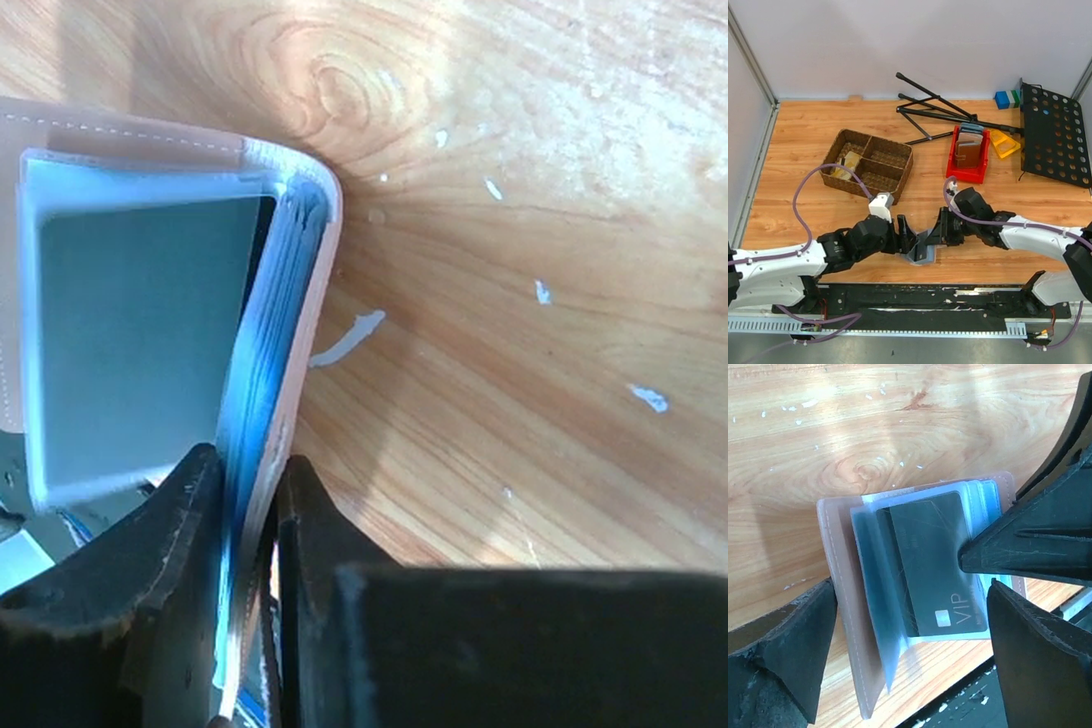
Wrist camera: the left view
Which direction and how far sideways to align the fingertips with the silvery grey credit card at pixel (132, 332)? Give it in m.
From here, 0.026 meters left.

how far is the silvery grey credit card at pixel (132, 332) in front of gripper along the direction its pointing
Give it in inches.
1.0 inches forward.

